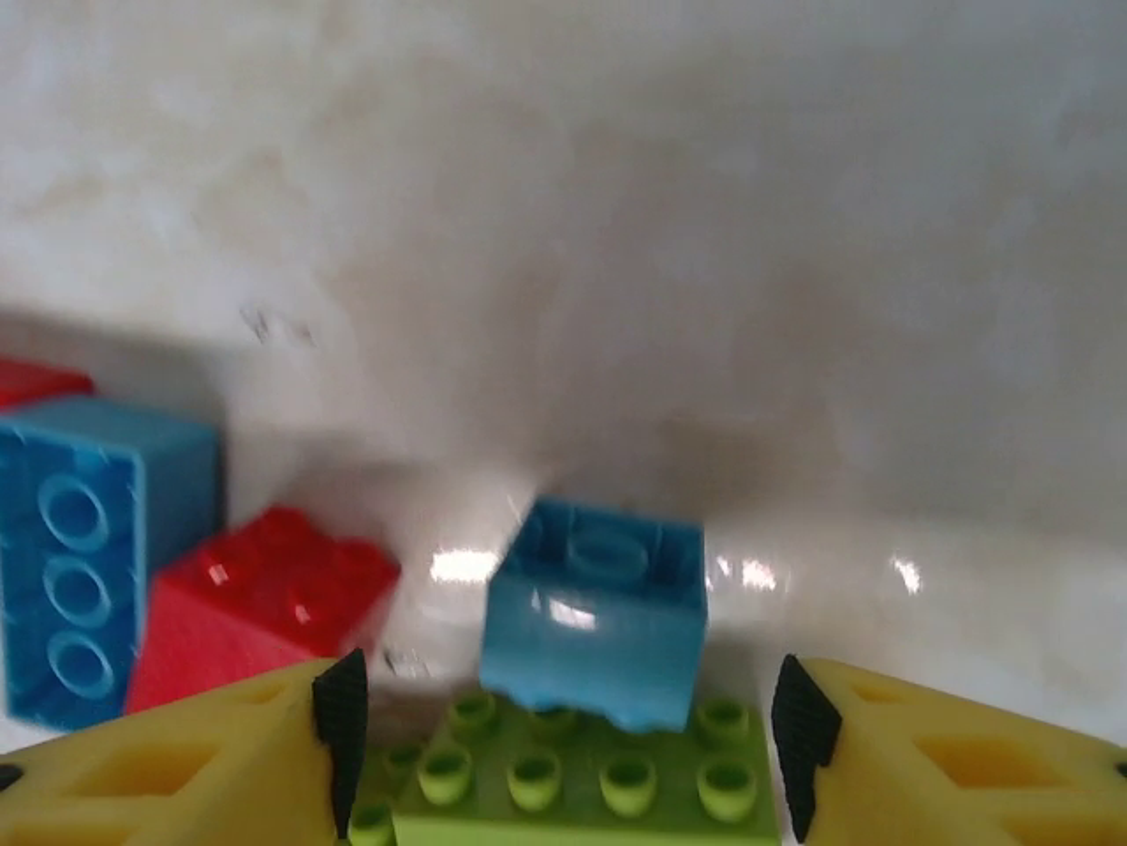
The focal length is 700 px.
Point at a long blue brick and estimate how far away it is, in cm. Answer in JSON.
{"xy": [88, 564], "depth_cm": 12.5}
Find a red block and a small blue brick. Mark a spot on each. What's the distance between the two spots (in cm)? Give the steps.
Red block: pixel (254, 598), depth: about 11.5 cm
Small blue brick: pixel (596, 607), depth: about 10.2 cm
Difference in the image plane: about 5.7 cm
Depth difference = 11.5 - 10.2 = 1.3 cm
Distance = sqrt(difference in the image plane^2 + depth difference^2) = sqrt(5.7^2 + 1.3^2) = 5.8 cm
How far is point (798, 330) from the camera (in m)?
0.11
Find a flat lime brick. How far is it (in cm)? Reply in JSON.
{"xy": [564, 785], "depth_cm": 11.9}
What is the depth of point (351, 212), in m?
0.12
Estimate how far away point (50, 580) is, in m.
0.13
